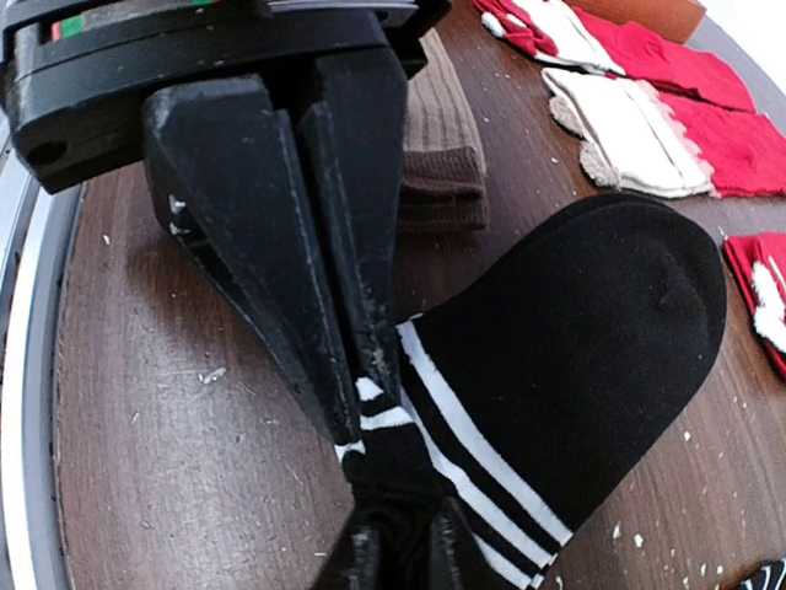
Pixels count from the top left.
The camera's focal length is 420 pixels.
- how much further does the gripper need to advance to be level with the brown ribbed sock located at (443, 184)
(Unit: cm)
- 7.2 centimeters
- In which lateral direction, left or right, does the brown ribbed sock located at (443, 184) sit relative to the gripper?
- Right
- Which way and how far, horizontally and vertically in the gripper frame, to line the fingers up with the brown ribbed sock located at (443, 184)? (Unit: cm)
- 1.3 centimeters right and 6.6 centimeters up
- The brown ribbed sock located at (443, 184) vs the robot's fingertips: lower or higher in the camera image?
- Higher
